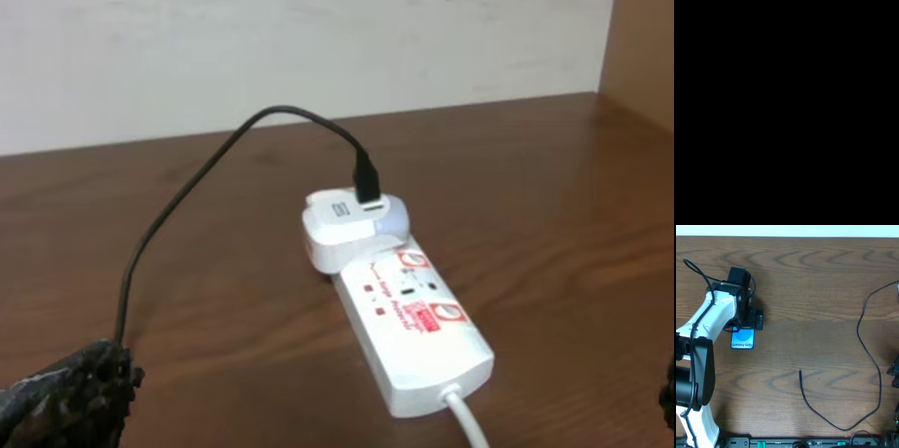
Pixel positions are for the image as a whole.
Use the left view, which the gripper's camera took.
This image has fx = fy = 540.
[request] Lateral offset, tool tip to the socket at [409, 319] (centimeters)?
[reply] right: 1.2 cm
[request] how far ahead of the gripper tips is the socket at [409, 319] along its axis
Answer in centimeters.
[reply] about 18.1 cm
